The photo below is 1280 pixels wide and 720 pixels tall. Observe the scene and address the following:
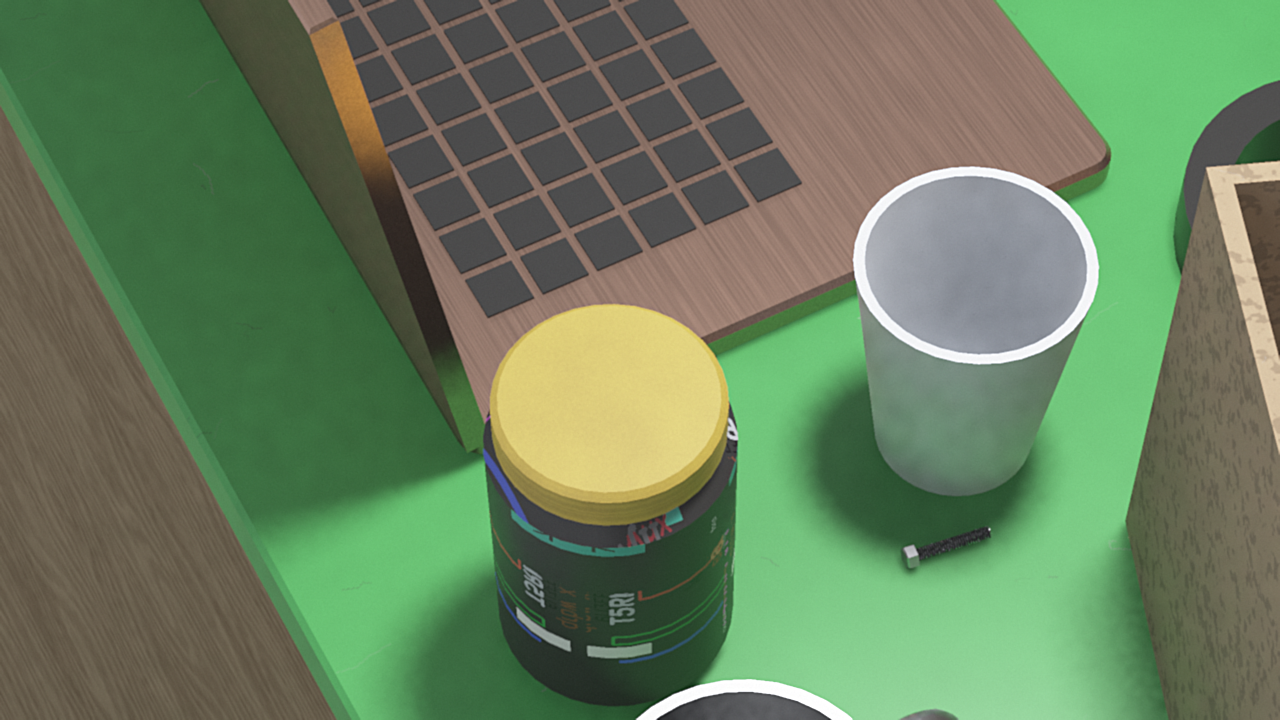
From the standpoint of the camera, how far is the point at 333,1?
3.318 feet

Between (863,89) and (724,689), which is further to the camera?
(863,89)

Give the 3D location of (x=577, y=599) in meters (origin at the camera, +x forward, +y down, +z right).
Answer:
(0.821, 0.065, -0.017)

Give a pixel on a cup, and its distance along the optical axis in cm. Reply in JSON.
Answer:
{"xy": [968, 297], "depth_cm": 91.4}

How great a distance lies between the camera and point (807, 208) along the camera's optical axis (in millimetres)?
962

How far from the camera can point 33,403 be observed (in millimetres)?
2052

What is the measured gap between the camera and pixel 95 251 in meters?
0.972

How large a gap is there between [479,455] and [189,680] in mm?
1048

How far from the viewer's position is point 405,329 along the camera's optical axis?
903 millimetres

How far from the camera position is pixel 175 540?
1990mm

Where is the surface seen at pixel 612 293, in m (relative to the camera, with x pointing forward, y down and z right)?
(0.944, -0.021, -0.009)

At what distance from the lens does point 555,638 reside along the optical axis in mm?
844

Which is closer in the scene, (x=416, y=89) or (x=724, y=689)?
(x=724, y=689)

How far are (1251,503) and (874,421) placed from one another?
183 mm

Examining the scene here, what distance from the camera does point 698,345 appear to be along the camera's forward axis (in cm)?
80.9

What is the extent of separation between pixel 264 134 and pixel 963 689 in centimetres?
29.9

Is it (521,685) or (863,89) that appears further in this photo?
(863,89)

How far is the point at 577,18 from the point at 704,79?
5.0 cm
